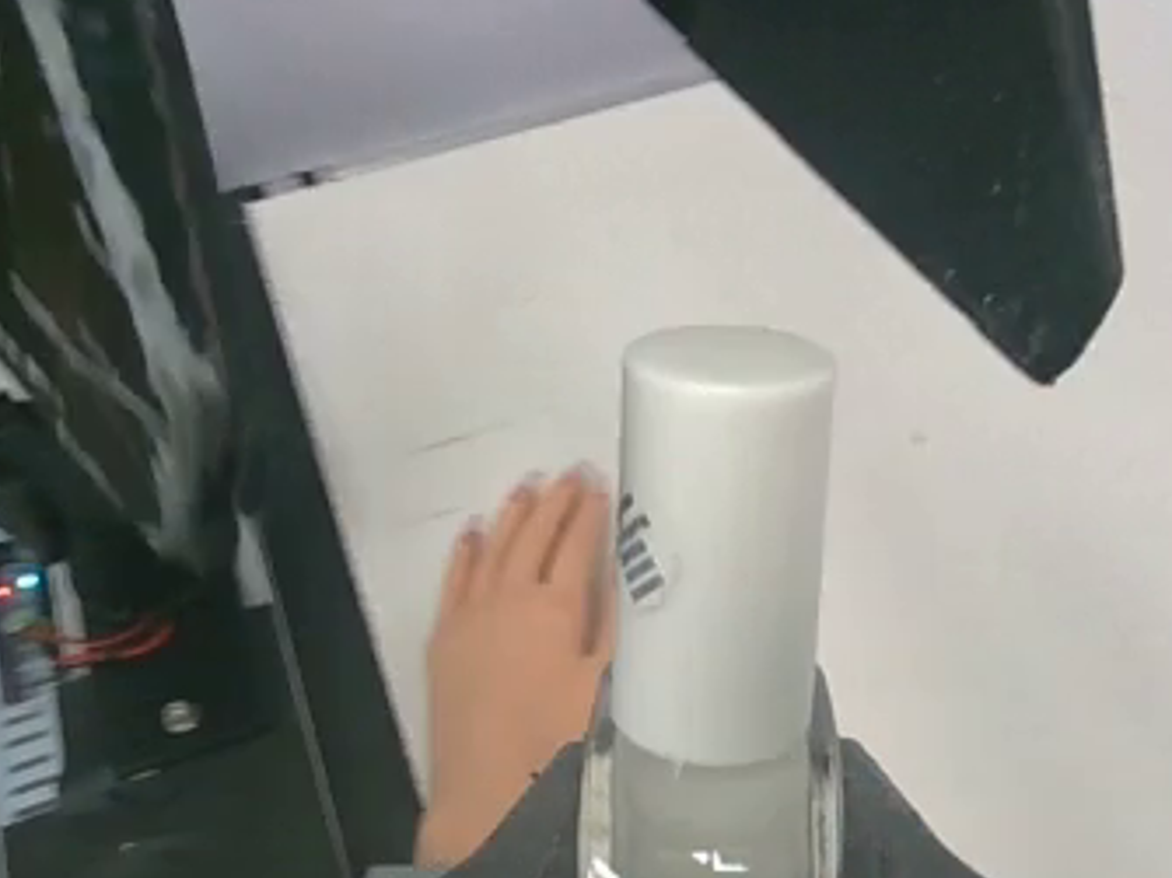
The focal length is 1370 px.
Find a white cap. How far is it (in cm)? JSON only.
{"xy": [725, 407], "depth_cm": 9.6}
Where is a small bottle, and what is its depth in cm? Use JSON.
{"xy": [708, 785], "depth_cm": 10.5}
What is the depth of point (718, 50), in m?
0.16
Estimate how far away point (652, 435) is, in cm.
9.8
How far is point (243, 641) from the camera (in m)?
0.59
